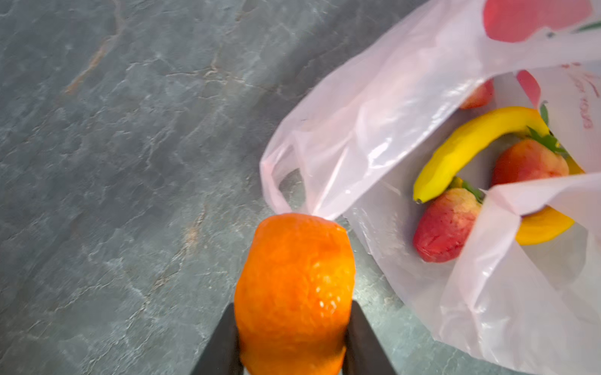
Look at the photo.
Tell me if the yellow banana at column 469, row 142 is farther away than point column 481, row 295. yes
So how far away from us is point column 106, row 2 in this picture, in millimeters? around 224 mm
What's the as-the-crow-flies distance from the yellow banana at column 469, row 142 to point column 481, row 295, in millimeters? around 146 mm
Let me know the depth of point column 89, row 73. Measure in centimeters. around 21.9 cm
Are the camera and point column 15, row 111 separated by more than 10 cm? yes
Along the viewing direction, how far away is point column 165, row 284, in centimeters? around 22.4 cm
